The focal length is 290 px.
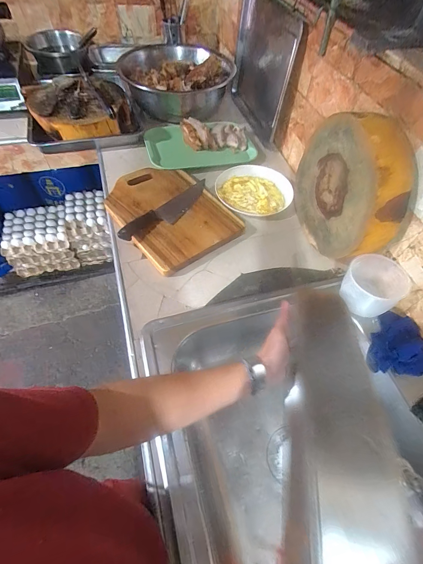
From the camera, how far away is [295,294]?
1.442 ft

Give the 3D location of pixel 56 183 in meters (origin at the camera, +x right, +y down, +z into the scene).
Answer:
(-0.849, -0.537, 1.622)

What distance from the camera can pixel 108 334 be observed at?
62.18 inches

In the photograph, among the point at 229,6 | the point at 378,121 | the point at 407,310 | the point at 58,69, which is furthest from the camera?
the point at 58,69

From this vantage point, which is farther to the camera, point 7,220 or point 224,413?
point 7,220

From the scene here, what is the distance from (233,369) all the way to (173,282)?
303 mm

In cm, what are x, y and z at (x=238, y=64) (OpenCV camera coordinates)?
(10.8, -85.7, 113.8)

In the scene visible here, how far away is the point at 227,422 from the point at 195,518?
184mm

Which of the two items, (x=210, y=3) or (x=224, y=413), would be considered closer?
(x=224, y=413)

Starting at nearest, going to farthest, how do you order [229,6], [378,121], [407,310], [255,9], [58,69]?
[378,121]
[407,310]
[255,9]
[229,6]
[58,69]

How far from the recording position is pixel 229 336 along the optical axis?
64.5cm

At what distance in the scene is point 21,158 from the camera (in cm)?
106.3

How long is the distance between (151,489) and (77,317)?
135.5 cm

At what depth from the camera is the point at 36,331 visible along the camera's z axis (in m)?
1.572

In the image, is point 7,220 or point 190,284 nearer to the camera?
point 190,284

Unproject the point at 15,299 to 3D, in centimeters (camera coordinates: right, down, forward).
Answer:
(-111.7, 10.6, 168.5)

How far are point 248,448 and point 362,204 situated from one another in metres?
0.544

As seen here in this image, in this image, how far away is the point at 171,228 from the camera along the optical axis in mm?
732

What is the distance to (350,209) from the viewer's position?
0.583m

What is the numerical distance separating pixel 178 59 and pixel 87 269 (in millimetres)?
1146

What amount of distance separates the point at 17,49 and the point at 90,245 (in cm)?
93.8

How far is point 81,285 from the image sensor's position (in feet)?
5.642

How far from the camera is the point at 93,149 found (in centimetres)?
105.5
